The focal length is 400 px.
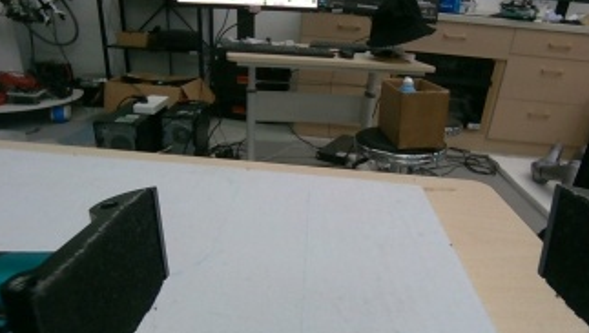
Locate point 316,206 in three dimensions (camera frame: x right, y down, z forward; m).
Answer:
(0.021, 0.038, 0.374)

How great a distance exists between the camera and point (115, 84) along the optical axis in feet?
8.46

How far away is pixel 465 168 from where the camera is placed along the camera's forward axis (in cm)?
245.9

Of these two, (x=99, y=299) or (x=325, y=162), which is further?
(x=325, y=162)

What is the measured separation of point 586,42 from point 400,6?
170.0 cm

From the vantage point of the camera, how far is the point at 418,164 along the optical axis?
1.29 metres

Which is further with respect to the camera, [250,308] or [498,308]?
[498,308]

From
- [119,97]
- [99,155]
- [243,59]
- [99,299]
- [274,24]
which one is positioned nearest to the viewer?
[99,299]

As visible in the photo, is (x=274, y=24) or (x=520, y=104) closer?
(x=520, y=104)

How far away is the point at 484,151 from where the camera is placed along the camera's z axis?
269.4cm

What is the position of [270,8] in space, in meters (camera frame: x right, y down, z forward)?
(-0.098, -0.674, 1.724)

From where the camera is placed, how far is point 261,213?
1.173 ft

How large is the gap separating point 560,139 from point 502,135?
0.40 meters

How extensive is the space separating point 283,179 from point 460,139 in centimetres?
253.0

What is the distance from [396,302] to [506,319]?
0.09m

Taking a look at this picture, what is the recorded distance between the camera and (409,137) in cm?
128.5

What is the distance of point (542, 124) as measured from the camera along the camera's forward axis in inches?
102.52

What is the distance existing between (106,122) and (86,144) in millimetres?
889

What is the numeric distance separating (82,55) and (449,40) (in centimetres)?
269.7

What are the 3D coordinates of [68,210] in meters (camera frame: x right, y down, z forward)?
(-0.195, 0.038, 0.348)

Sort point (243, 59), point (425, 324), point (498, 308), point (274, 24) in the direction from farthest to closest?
1. point (274, 24)
2. point (243, 59)
3. point (498, 308)
4. point (425, 324)

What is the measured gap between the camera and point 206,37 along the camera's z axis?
3.17 metres

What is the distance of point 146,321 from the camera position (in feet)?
0.75
